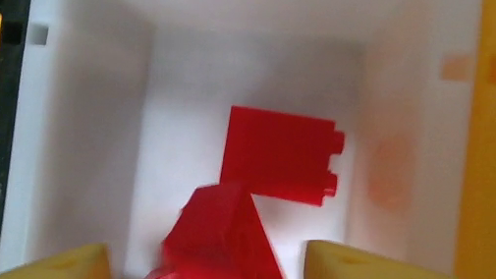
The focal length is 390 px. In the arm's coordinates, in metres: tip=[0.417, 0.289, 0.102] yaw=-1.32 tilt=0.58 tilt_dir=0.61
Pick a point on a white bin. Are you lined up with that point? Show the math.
White bin: pixel (92, 75)
Spot straight below the gripper: (212, 253)
Error right in the image ≈ -0.043 m
Error up in the image ≈ 0.053 m
Image right, in the arm's axes = (cos(yaw), sin(yaw)) = (cos(-1.32), sin(-1.32)) = (0.248, -0.969)
Image up, in the arm's axes = (-sin(yaw), cos(yaw)) = (0.969, 0.248)
Move = error right · image right + error up · image up = -0.043 · (0.248, -0.969) + 0.053 · (0.969, 0.248) = (0.041, 0.055) m
New position = tip + move = (0.417, 0.289) + (0.041, 0.055) = (0.458, 0.344) m
Distance to move = √(0.041² + 0.055²) = 0.069 m
Lined up (within 0.02 m)? 0.069 ≥ 0.02, so no
